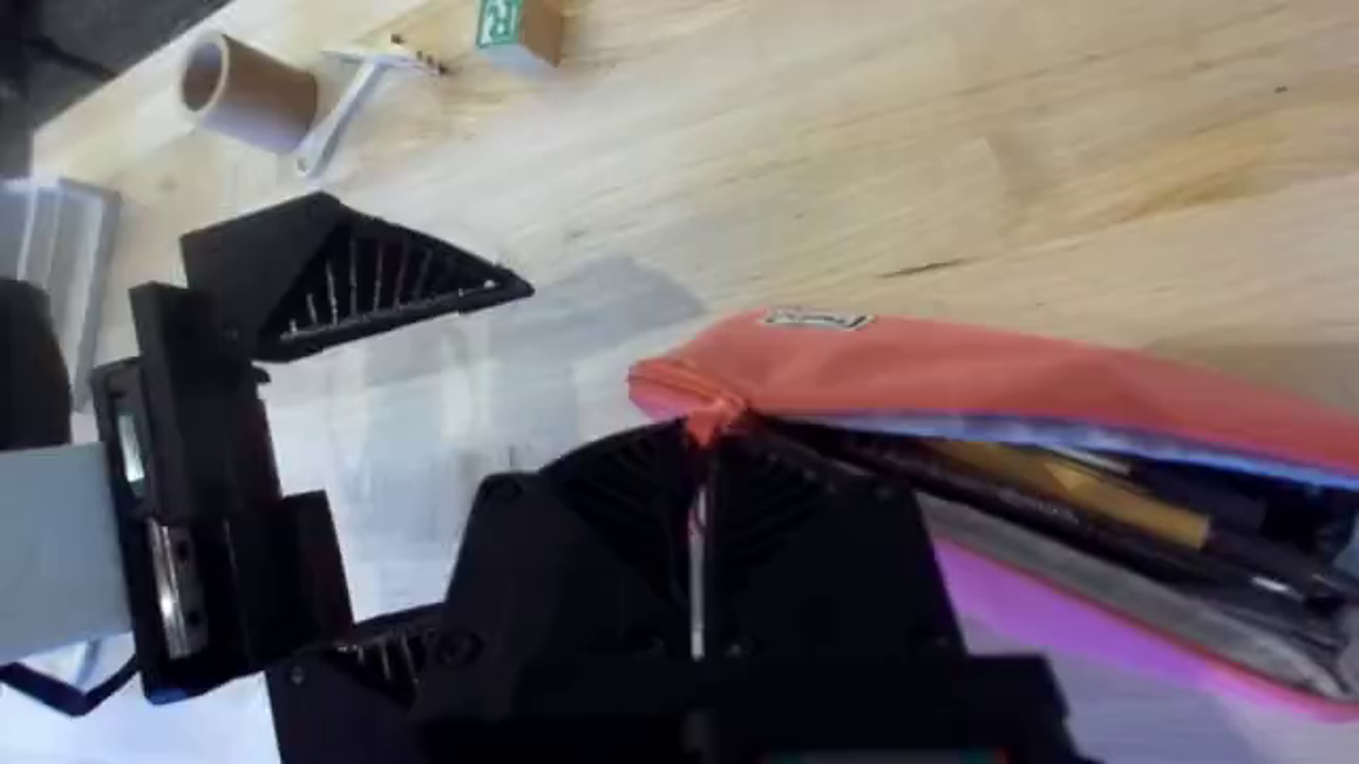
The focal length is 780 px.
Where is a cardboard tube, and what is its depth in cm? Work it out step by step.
Location: (247, 96)
Opposite edges: (228, 135), (264, 56)
Size in the image = √((264 − 228)² + (135 − 56)²) = 87 px
True size ≈ 5.5 cm
Distance = focal length × true size / size in the image = 780 × 5.5 / 87 = 49.3 cm
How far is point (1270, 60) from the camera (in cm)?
25.4
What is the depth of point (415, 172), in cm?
45.8
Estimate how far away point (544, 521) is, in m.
0.136
